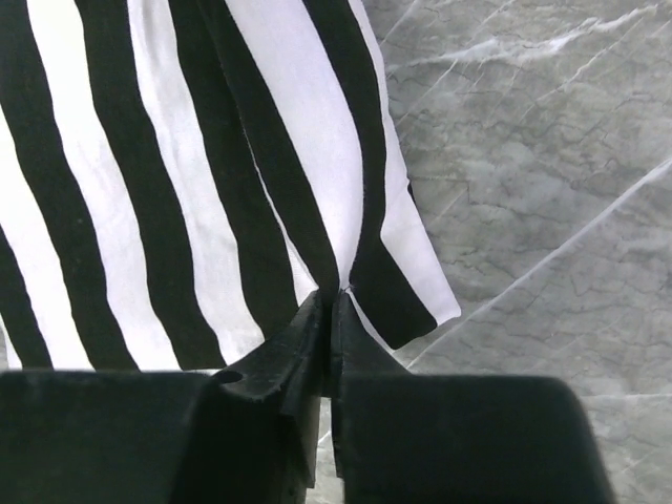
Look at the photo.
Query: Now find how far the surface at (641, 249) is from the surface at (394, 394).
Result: 16.5 centimeters
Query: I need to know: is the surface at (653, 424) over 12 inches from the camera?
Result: No
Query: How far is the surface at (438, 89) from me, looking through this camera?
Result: 15.5 centimeters
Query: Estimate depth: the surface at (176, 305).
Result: 18.9 centimeters
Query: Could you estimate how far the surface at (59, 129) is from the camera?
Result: 18.1 centimeters
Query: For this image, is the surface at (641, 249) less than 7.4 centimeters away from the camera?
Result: No
